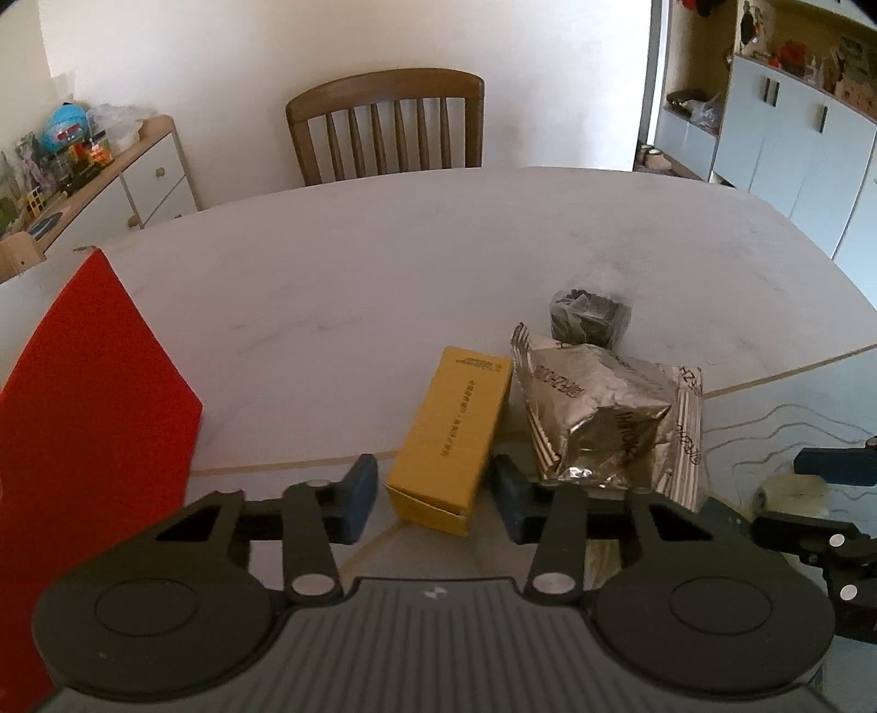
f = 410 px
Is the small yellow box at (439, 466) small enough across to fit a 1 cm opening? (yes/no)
no
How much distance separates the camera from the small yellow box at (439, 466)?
13.4 cm
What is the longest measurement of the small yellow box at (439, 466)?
7.1 cm
